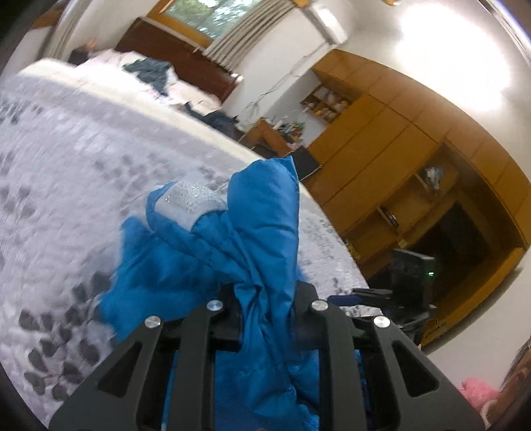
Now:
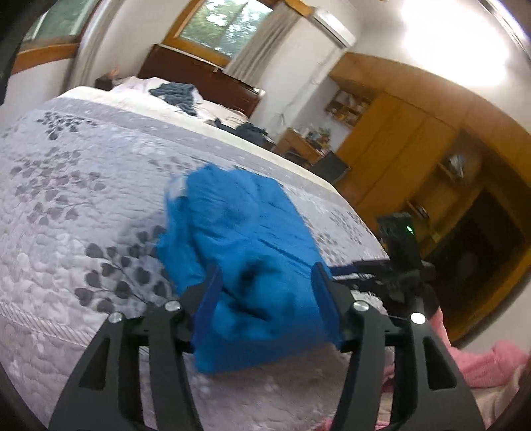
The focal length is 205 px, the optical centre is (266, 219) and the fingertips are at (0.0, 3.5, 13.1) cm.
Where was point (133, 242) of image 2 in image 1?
[70, 303]
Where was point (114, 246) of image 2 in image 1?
[49, 312]
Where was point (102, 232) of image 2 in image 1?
[33, 290]
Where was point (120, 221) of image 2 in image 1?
[52, 270]
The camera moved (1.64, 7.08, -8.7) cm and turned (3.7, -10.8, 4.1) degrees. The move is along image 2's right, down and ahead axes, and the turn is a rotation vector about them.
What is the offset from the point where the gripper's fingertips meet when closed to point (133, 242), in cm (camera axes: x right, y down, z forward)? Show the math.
Match in image 1: (70, 303)
Lens distortion: too large to triangulate
Depth by eye ≈ 22.7 cm
Right of the camera ≈ -17.5 cm
Down from the camera ≈ 3.0 cm
From the fingertips = (right, down, depth) − fingertips = (-17.5, 3.0, 22.7) − (0.0, 3.5, 13.1) = (-17.5, -0.5, 9.6) cm
Would closing now pinch that exact spot? no
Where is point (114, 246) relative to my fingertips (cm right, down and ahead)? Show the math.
Match in image 1: (49, 312)
Lens distortion: too large to triangulate
Depth by eye ≈ 20.1 cm
Right of the camera ≈ -18.7 cm
Down from the camera ≈ 3.3 cm
From the fingertips = (right, down, depth) − fingertips = (-18.7, 3.3, 20.1) − (0.0, 3.5, 13.1) = (-18.7, -0.2, 7.0) cm
Would closing now pinch that exact spot? no
